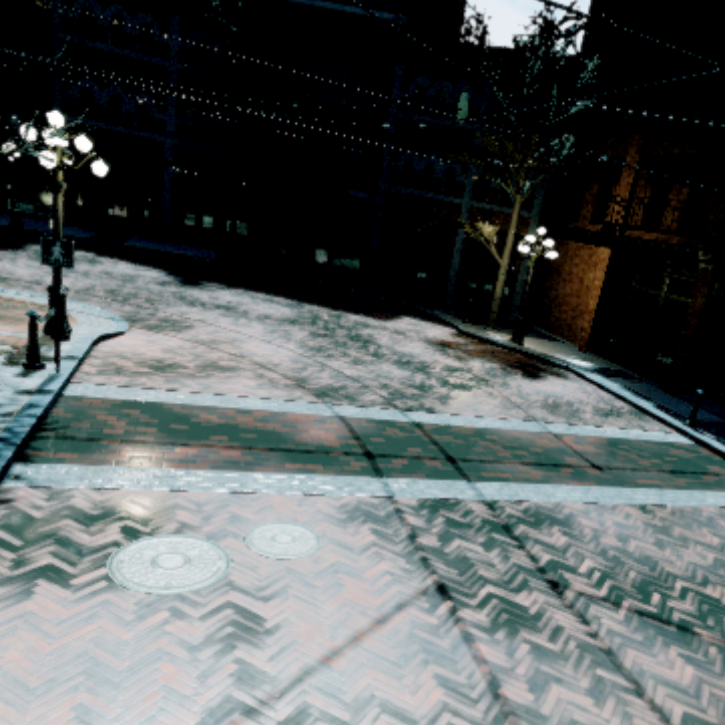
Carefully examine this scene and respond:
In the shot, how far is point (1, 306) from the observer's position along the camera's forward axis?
48.7 feet

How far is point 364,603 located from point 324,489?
247 centimetres

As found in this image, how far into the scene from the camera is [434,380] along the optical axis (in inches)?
576

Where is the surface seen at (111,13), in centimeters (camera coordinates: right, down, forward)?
(-915, -1303, 2859)

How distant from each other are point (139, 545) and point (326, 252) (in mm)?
26344

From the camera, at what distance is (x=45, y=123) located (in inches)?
1155

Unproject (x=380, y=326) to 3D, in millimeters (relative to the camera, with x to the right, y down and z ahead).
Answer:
(714, -1008, 20589)

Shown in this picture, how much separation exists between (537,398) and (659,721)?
33.7ft

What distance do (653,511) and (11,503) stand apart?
8027mm

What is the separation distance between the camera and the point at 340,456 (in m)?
9.28

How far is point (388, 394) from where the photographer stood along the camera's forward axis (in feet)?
42.2

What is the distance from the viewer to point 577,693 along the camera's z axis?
480 centimetres

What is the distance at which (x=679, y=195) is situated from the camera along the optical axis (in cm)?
1805

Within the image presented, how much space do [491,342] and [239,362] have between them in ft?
32.0

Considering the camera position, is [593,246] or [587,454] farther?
[593,246]

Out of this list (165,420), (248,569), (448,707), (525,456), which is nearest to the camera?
(448,707)

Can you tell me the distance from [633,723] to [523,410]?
9.01m

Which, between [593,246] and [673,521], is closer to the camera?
[673,521]

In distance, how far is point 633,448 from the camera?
11.8 m

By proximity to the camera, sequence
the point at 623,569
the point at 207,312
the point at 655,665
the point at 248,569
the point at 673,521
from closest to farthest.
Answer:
the point at 655,665
the point at 248,569
the point at 623,569
the point at 673,521
the point at 207,312

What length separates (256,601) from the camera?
5680 millimetres

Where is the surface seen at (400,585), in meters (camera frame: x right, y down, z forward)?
(0.39, 2.22, 6.16)

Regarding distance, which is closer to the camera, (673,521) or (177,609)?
(177,609)
